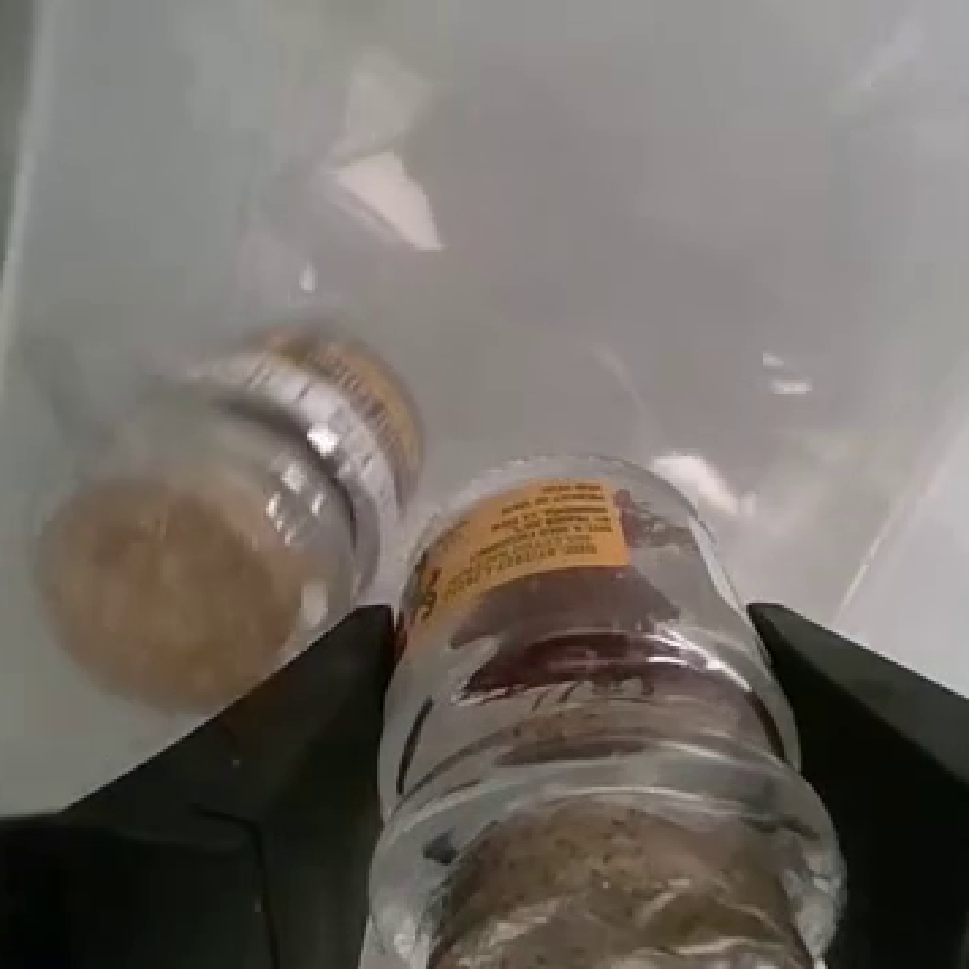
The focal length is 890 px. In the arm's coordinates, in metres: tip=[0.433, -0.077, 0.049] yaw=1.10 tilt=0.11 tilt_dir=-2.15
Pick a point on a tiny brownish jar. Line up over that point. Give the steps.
Tiny brownish jar: at (584, 712)
Where the gripper would land: (583, 640)
Gap right in the picture ≈ 0.000 m
Gap up in the picture ≈ 0.013 m (measured in the arm's xy plane; from this camera angle, the point appears below the landing spot)
Picture right, in the arm's axes = (cos(yaw), sin(yaw)) = (cos(1.10), sin(1.10)) = (0.454, 0.891)
Picture up, in the arm's axes = (-sin(yaw), cos(yaw)) = (-0.891, 0.454)
Move = gap right × picture right + gap up × picture up = 0.000 × (0.454, 0.891) + 0.013 × (-0.891, 0.454) = (-0.012, 0.006) m
New position = tip + move = (0.433, -0.077) + (-0.012, 0.006) = (0.421, -0.071) m
Distance to move = √((-0.012)² + 0.006²) = 0.013 m
Already lined up (within 0.02 m)? 0.013 < 0.02, so yes
